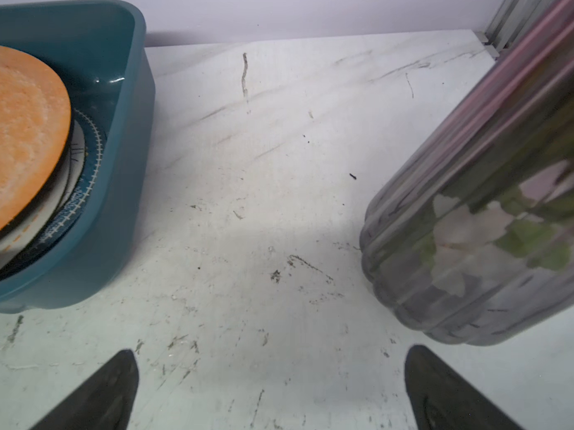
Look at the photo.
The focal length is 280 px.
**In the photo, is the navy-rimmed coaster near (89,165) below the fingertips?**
No

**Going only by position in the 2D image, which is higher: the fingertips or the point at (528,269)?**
The point at (528,269)

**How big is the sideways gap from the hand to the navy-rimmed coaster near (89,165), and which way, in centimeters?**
Left: 15.3 centimeters

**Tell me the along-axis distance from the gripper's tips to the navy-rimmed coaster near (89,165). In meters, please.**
Approx. 0.161 meters

